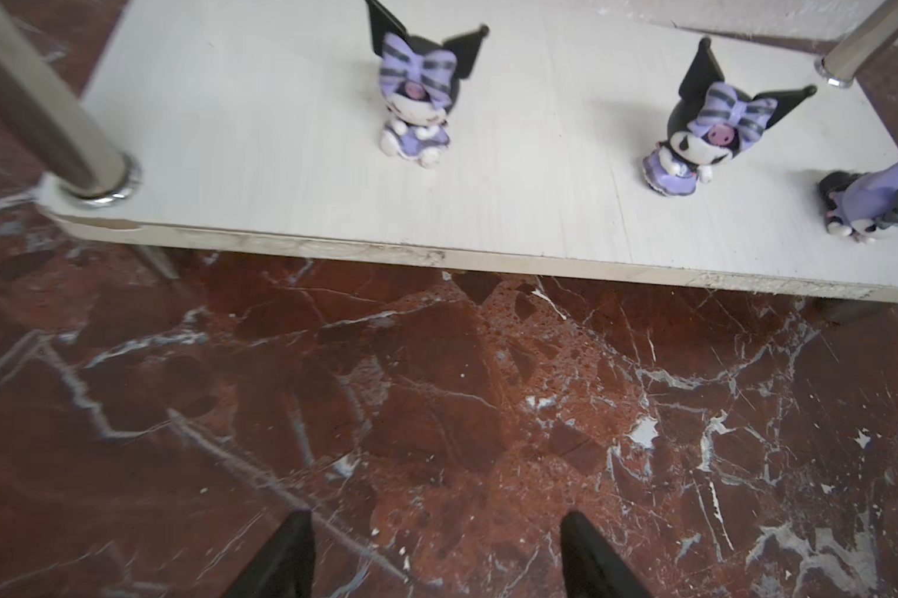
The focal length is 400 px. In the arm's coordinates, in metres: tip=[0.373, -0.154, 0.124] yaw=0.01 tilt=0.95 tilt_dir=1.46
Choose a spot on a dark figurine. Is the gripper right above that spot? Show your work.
Dark figurine: at (881, 203)
Going straight down, the gripper lands at: (400, 533)
Gap right in the picture ≈ 0.242 m
Gap up in the picture ≈ 0.143 m
Picture right, in the arm's axes = (cos(yaw), sin(yaw)) = (cos(0.01), sin(0.01)) = (1.000, 0.010)
Picture up, in the arm's axes = (-sin(yaw), cos(yaw)) = (-0.010, 1.000)
Move = gap right × picture right + gap up × picture up = 0.242 × (1.000, 0.010) + 0.143 × (-0.010, 1.000) = (0.241, 0.145) m
Goal = tip + move = (0.373, -0.154) + (0.241, 0.145) = (0.614, -0.009) m
Length of the move = √(0.241² + 0.145²) = 0.281 m
Lined up (within 0.02 m)? 0.281 ≥ 0.02, so no
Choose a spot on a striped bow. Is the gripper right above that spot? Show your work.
Striped bow: at (427, 71)
Going straight down, the gripper lands at: (400, 533)
Gap right in the picture ≈ -0.004 m
Gap up in the picture ≈ 0.157 m
Picture right, in the arm's axes = (cos(yaw), sin(yaw)) = (cos(0.01), sin(0.01)) = (1.000, 0.010)
Picture up, in the arm's axes = (-sin(yaw), cos(yaw)) = (-0.010, 1.000)
Move = gap right × picture right + gap up × picture up = -0.004 × (1.000, 0.010) + 0.157 × (-0.010, 1.000) = (-0.006, 0.157) m
Goal = tip + move = (0.373, -0.154) + (-0.006, 0.157) = (0.367, 0.003) m
Length of the move = √((-0.006)² + 0.157²) = 0.157 m
Lined up (within 0.02 m)? 0.157 ≥ 0.02, so no
